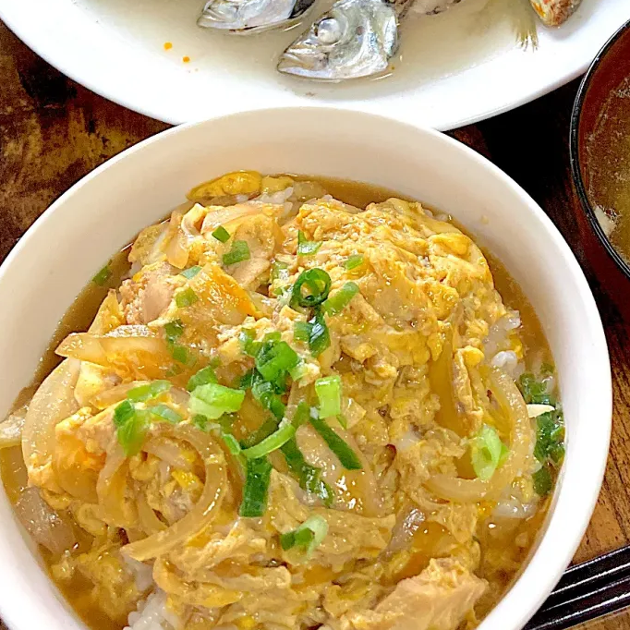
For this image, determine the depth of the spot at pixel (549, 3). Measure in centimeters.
41.3 centimeters

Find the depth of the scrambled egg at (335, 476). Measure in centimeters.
27.7 centimeters

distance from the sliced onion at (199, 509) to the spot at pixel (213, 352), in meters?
0.032 meters

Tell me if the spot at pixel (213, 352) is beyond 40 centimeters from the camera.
no

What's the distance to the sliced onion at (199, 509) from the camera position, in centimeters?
26.8 centimeters

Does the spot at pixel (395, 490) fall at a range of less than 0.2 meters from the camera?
no

